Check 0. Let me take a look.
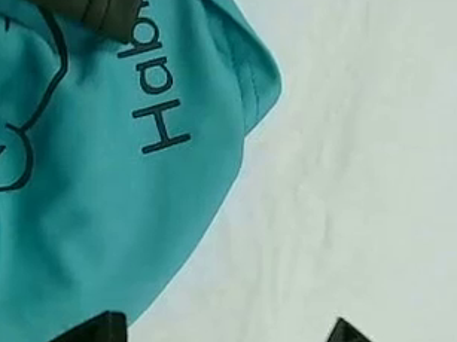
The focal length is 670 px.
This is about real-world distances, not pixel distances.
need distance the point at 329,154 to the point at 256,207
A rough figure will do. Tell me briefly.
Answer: Roughly 0.04 m in a straight line.
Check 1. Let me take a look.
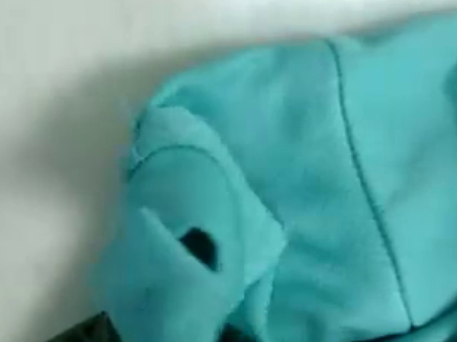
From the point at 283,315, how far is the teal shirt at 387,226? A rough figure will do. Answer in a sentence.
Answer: I get 0.03 m.
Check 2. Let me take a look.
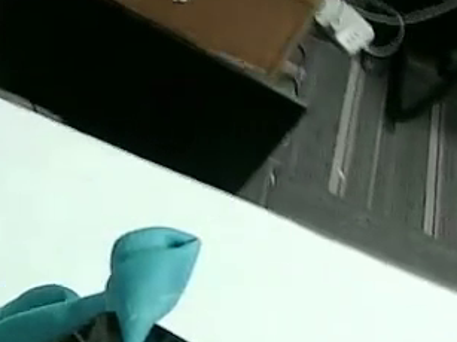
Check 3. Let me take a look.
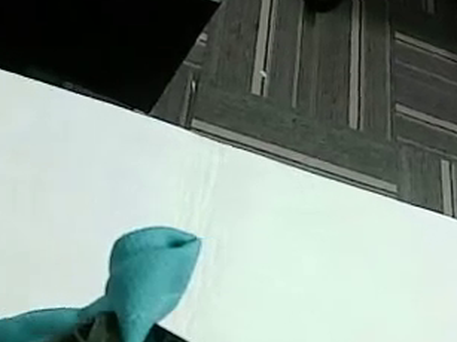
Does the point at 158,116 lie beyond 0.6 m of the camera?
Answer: Yes
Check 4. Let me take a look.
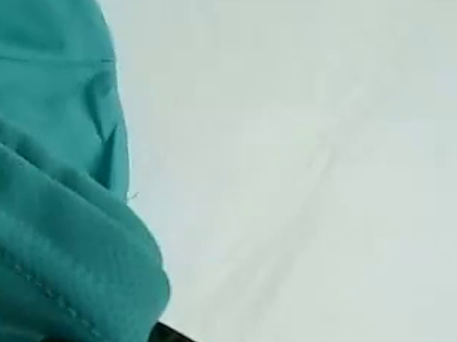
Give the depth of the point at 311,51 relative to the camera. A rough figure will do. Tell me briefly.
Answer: About 0.28 m.
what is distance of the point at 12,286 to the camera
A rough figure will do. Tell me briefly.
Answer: About 0.13 m.
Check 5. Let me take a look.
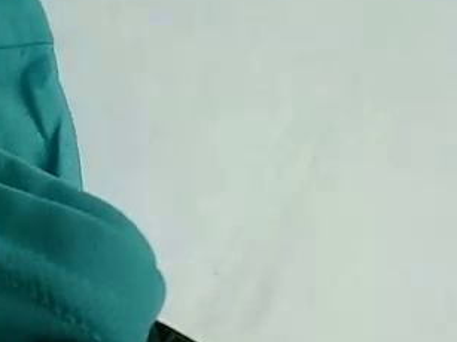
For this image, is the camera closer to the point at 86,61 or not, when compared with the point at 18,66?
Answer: No
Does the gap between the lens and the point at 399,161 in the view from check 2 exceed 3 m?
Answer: No
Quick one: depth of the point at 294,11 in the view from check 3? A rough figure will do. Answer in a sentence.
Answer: That's 1.71 m.
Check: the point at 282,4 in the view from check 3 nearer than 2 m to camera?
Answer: Yes
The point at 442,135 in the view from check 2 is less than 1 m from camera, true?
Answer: No
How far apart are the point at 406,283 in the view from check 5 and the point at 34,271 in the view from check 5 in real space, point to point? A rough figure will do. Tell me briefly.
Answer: Just about 0.16 m.
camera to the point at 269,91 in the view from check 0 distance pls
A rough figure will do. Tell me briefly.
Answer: 0.26 m from the camera.
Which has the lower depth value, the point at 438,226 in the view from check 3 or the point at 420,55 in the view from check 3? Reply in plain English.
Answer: The point at 438,226 in the view from check 3, I think.
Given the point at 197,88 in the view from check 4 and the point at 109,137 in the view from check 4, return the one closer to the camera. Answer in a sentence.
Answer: I'd say the point at 109,137 in the view from check 4.
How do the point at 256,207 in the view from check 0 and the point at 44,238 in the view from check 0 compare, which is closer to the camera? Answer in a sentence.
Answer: The point at 44,238 in the view from check 0 is in front.
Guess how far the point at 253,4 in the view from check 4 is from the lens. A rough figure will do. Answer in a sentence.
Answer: The depth is 0.27 m.
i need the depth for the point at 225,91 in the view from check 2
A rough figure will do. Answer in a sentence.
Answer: Its depth is about 1.17 m.
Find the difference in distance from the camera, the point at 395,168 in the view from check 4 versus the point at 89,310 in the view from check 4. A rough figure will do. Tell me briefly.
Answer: Just about 0.17 m.
